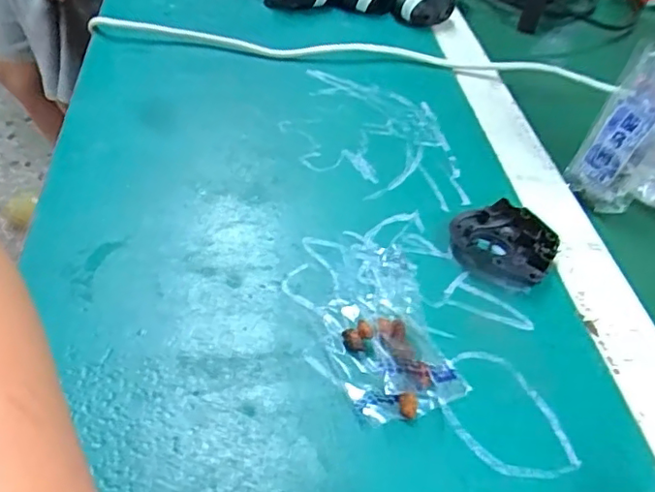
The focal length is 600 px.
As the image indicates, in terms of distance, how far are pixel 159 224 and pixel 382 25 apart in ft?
1.057

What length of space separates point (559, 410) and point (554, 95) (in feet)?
1.044

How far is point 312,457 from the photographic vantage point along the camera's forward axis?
256mm

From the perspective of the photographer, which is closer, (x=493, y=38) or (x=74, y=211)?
(x=74, y=211)

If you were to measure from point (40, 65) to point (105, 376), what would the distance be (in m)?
0.891

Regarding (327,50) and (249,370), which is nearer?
(249,370)

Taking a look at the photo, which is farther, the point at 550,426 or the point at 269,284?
the point at 269,284

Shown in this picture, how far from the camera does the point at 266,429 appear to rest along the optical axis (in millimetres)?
264

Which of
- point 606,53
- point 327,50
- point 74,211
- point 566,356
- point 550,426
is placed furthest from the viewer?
point 606,53

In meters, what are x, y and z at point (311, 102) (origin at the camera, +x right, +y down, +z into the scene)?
(-0.012, -0.108, 0.452)

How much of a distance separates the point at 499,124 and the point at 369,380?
26.8 cm

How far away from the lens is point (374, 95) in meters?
0.468

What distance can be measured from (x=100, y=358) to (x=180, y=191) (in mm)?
127

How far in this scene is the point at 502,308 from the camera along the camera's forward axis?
326 mm

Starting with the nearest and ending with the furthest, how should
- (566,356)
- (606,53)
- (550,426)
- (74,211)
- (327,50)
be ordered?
(550,426), (566,356), (74,211), (327,50), (606,53)

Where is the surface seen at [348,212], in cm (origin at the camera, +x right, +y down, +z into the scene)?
(1.3, -2.0, 36.8)

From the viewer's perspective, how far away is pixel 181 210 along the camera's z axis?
0.359m

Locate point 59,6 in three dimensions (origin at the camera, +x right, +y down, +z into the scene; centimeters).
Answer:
(-37.9, -34.0, 84.9)

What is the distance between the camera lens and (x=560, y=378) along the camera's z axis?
0.294m

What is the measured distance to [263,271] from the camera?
329mm

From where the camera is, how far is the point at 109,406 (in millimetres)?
266

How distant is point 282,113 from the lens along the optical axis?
1.447 ft

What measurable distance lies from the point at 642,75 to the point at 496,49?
12.08 inches
